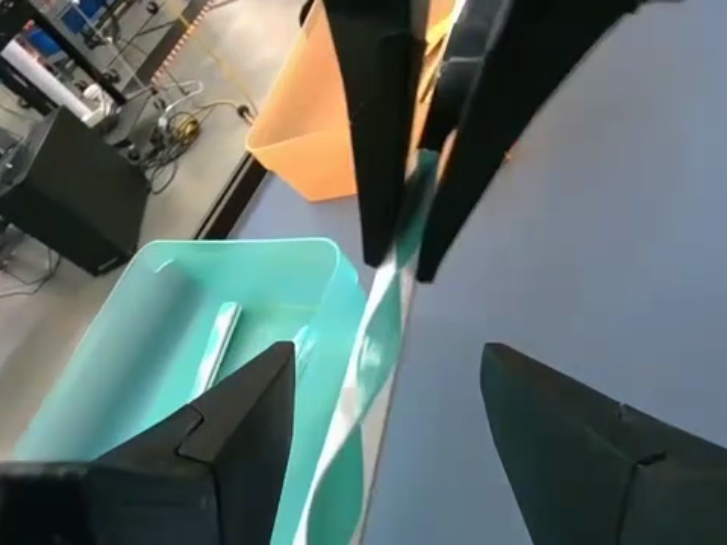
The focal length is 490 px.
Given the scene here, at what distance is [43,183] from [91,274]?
517mm

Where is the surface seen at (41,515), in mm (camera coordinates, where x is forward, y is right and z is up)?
(34, -23, -18)

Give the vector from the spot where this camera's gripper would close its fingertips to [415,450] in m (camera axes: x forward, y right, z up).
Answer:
(0.125, 0.019, -0.065)

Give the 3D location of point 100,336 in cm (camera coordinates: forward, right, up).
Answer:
(32.1, -17.7, -4.3)

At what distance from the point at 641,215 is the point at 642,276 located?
0.037 metres

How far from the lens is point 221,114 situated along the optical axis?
2700mm

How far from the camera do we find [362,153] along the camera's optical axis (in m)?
0.101

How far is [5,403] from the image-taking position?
2.065m

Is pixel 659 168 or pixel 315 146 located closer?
pixel 659 168

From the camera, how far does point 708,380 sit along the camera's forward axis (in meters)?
0.195

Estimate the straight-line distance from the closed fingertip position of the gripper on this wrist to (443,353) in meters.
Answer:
0.154

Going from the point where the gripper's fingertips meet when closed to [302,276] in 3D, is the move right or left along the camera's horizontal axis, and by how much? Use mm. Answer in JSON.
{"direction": "left", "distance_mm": 43}

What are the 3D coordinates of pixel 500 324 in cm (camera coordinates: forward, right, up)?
(25.1, 6.9, -2.7)

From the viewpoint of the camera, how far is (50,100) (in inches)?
117.38

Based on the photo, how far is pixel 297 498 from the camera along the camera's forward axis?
234mm

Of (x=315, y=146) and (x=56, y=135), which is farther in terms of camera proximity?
(x=56, y=135)

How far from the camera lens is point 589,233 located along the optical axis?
0.257 metres

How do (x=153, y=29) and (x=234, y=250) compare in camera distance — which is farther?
(x=153, y=29)

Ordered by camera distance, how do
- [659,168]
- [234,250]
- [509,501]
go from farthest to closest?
[234,250]
[659,168]
[509,501]

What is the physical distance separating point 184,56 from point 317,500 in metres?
3.977

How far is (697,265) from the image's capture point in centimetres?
22.2

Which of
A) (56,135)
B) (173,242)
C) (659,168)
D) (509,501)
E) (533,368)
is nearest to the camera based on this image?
(533,368)

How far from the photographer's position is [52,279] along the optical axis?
2.519 metres

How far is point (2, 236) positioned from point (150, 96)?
1248 millimetres

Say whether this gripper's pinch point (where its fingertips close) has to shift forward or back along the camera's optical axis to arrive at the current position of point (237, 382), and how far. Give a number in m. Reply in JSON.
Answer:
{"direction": "back", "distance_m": 0.028}

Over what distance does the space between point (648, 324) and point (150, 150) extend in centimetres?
304.1

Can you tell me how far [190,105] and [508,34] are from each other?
322.6 cm
